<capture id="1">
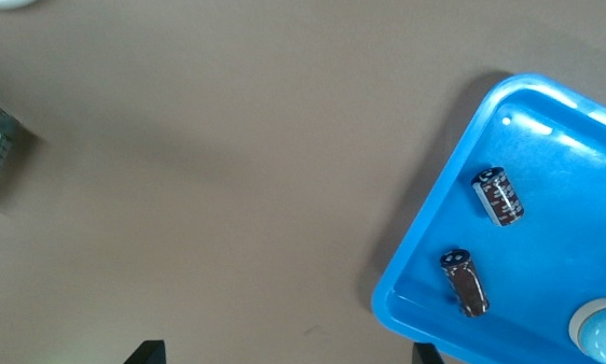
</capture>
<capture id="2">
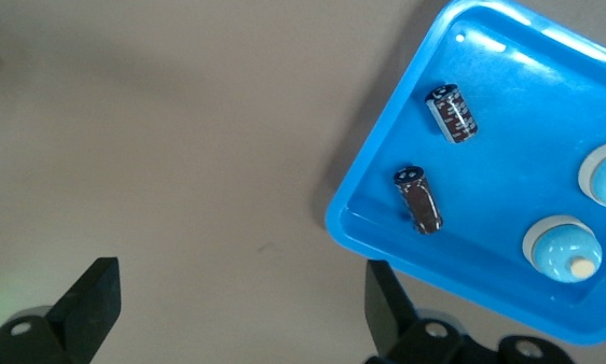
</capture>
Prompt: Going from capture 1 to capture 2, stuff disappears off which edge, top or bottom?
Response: top

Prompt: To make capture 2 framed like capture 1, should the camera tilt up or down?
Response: up

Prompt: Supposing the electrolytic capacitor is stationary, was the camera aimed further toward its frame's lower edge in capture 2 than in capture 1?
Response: yes

